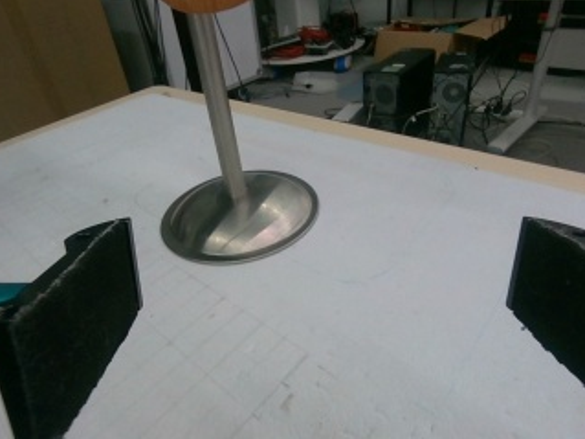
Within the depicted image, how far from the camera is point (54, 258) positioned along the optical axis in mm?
347

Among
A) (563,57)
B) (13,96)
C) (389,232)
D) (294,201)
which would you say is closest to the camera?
(389,232)

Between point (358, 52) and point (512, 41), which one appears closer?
point (512, 41)

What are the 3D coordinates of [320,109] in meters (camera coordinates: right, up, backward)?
(0.163, 0.661, -2.396)

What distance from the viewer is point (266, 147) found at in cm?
48.2

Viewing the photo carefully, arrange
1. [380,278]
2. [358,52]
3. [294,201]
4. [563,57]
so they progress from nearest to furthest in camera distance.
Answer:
[380,278]
[294,201]
[563,57]
[358,52]

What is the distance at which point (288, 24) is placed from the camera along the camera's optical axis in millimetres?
3133

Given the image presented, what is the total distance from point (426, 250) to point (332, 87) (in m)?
2.565

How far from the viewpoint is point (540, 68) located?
64.43 inches

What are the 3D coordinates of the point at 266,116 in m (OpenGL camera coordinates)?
(-0.037, 0.148, -0.571)

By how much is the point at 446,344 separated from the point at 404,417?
5.4cm

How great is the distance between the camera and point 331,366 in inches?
9.16

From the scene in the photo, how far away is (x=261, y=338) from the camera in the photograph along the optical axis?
0.832 ft

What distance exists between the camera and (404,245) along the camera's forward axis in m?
0.313

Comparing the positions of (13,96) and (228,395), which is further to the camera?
(13,96)

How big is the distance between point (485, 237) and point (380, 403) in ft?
0.537

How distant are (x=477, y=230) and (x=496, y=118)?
185.1 cm

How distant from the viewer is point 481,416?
0.201 m

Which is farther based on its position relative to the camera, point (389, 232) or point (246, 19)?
point (246, 19)

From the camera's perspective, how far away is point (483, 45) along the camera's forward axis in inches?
92.18

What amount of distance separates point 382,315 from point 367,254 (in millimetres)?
60

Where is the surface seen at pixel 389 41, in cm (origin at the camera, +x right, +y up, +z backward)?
(61.7, 113.4, -254.5)

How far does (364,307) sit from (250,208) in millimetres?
148
